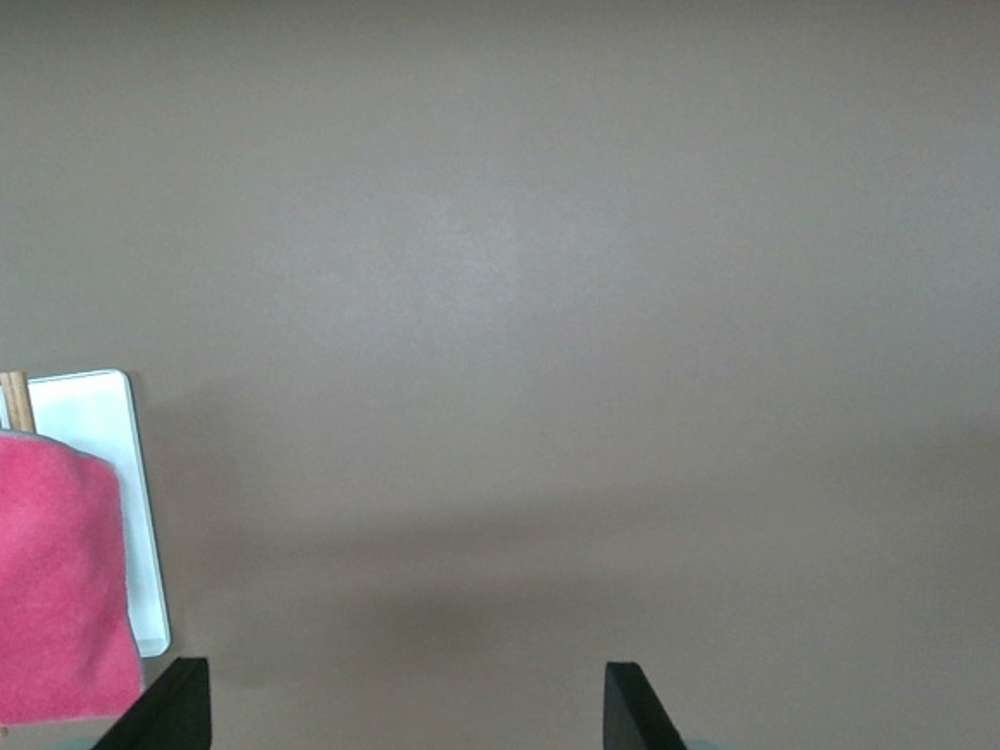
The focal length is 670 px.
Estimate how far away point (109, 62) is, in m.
0.523
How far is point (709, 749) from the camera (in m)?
0.559
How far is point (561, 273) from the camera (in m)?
0.531
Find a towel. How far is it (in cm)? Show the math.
Location: (18, 637)
Endpoints: (14, 432), (23, 723)
Apparent span = sqrt((23 - 14)^2 + (723 - 432)^2) = 291 px
Physical span ≈ 19.6 cm
Depth = focal length * physical span / apparent span = 670 * 19.6 / 291 = 45.1 cm
